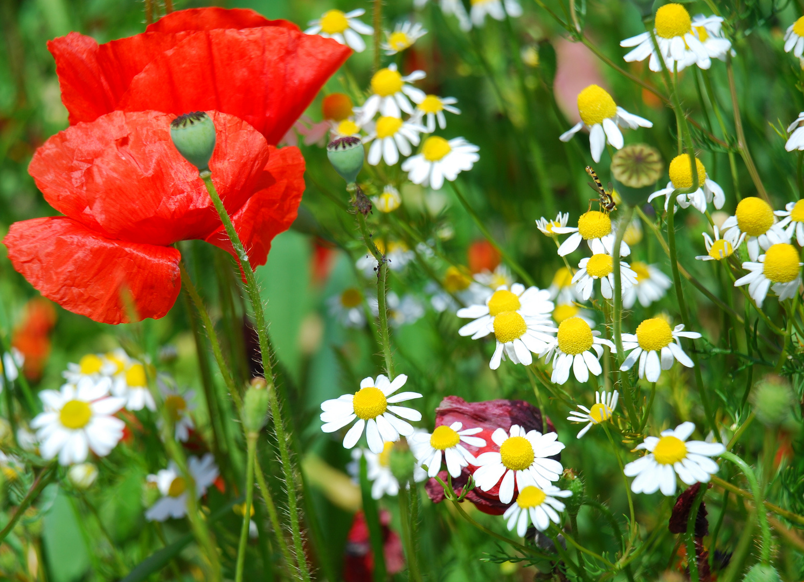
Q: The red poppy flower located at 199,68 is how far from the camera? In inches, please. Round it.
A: 11 inches
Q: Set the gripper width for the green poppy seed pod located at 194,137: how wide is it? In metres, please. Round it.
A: 0.01 metres
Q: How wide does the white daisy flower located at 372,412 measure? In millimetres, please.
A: 23 millimetres
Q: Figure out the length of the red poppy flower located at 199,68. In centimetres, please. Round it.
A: 7 centimetres
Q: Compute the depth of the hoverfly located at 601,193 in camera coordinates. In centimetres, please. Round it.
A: 27 centimetres
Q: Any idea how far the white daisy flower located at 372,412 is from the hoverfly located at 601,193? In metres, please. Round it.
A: 0.08 metres
